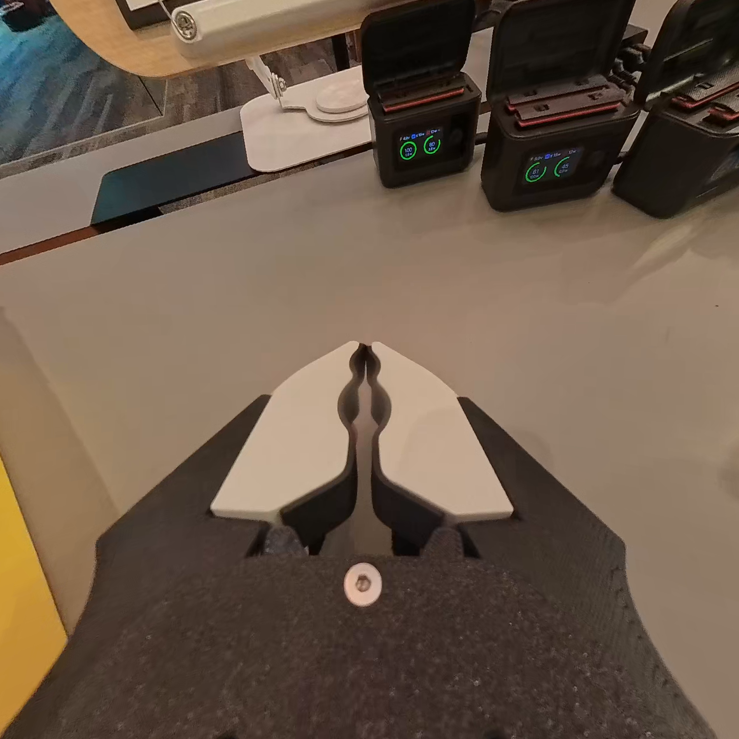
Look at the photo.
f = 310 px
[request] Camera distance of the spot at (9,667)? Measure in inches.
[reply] around 4.9 in
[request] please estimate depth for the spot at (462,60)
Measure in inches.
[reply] around 8.9 in
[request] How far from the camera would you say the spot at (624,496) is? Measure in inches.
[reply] around 5.3 in
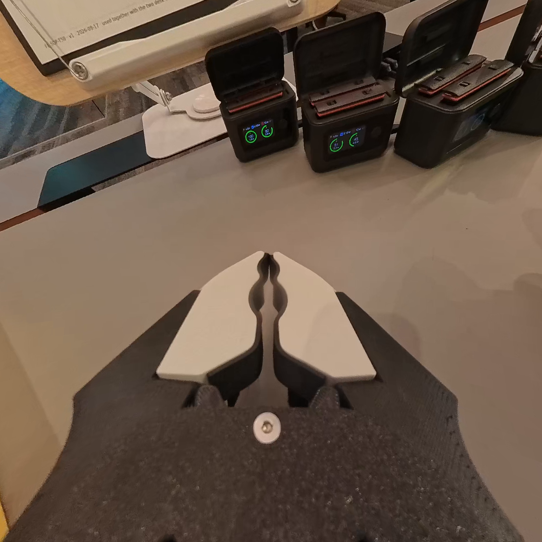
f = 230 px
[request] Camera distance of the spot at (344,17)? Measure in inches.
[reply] around 80.6 in
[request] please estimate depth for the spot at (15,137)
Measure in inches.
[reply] around 92.1 in
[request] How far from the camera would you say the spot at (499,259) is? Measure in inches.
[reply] around 6.1 in
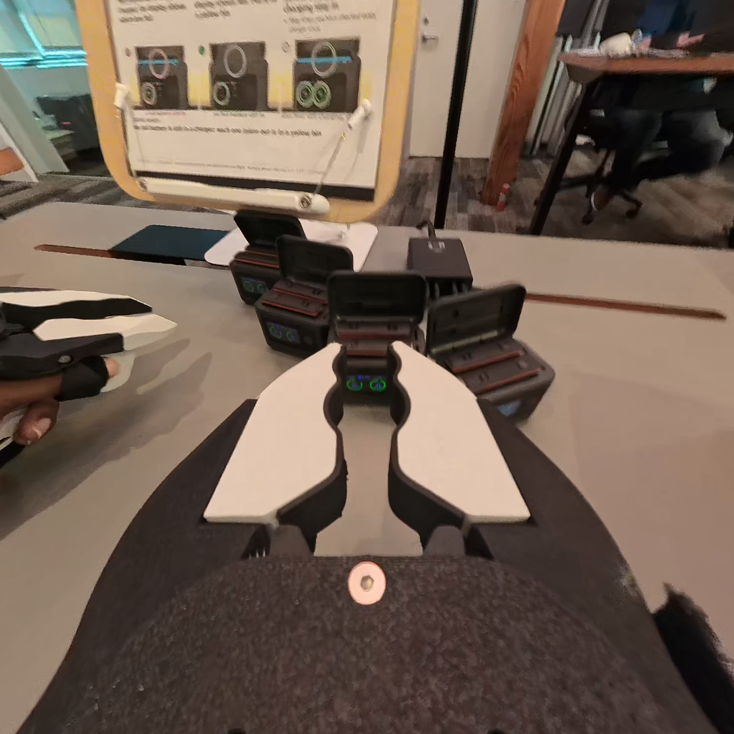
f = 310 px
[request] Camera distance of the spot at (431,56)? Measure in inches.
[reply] around 111.9 in
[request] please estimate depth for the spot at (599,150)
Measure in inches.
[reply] around 78.9 in
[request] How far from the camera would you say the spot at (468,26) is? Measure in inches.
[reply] around 40.1 in
